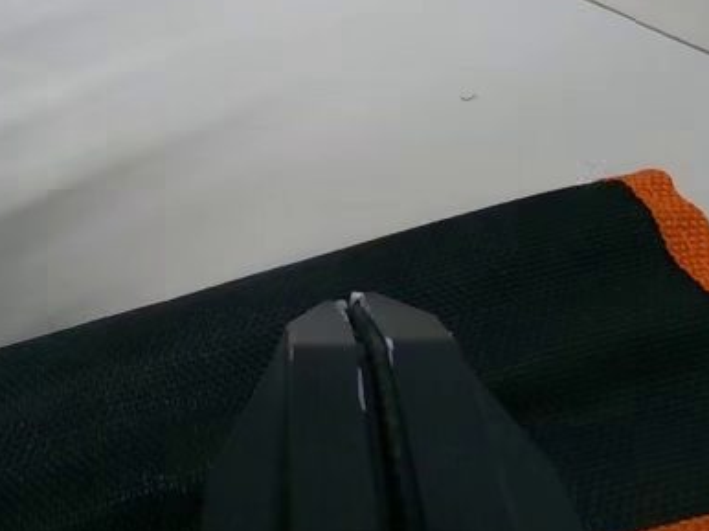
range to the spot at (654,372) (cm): 11.6
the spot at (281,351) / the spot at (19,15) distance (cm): 19.8
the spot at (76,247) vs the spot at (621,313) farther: spot at (76,247)
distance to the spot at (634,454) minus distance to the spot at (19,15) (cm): -11.6
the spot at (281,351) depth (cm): 7.7
